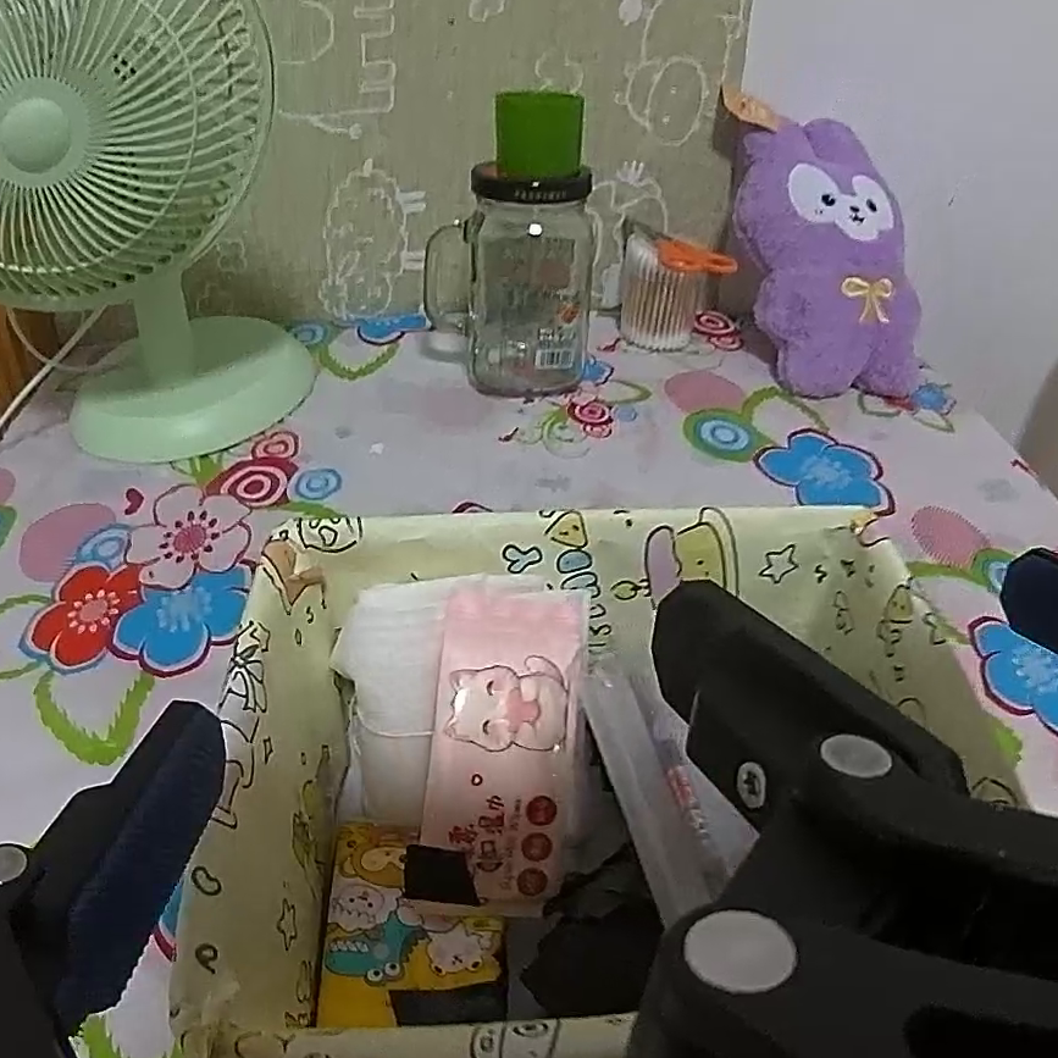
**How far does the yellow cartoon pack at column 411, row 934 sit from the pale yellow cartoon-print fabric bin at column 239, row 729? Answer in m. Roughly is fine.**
Approx. 0.08 m

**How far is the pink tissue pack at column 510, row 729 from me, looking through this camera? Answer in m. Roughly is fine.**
Approx. 0.20 m

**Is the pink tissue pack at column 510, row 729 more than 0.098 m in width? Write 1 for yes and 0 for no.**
0

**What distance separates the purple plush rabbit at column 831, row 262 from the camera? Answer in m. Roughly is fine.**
Approx. 0.46 m

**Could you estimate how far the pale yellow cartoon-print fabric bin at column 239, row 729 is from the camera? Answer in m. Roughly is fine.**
Approx. 0.17 m

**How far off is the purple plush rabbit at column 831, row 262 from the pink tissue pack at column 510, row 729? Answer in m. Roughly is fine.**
Approx. 0.41 m

